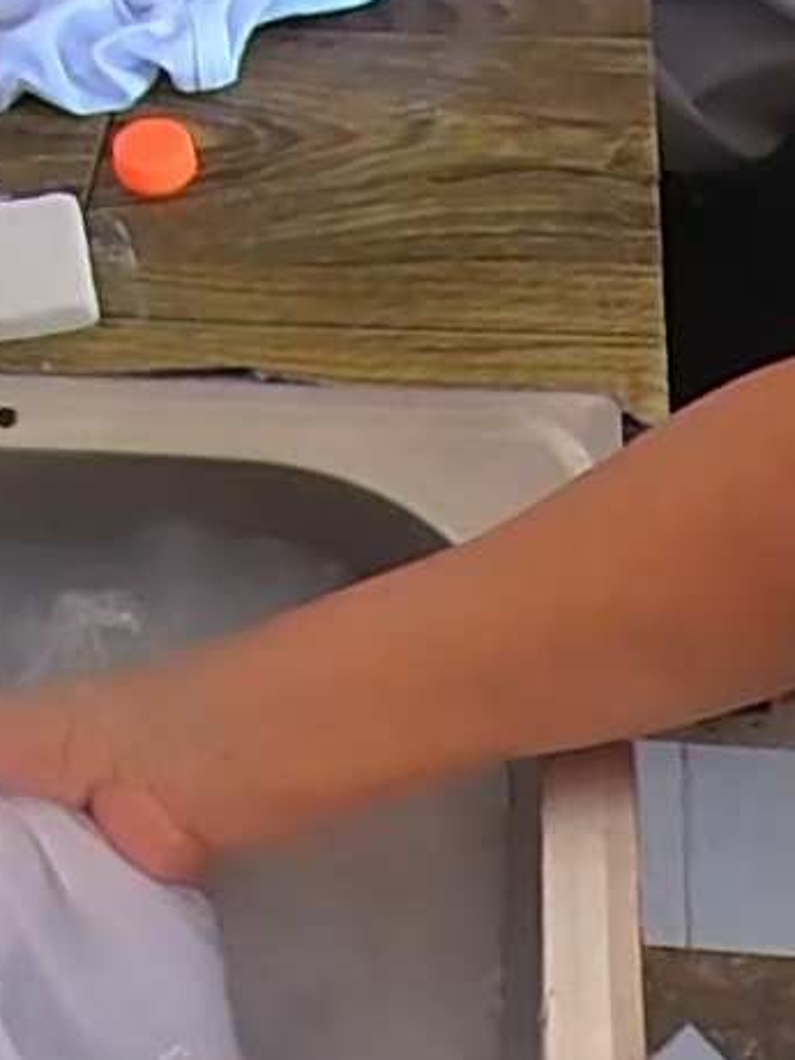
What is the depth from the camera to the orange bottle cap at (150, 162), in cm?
55.6
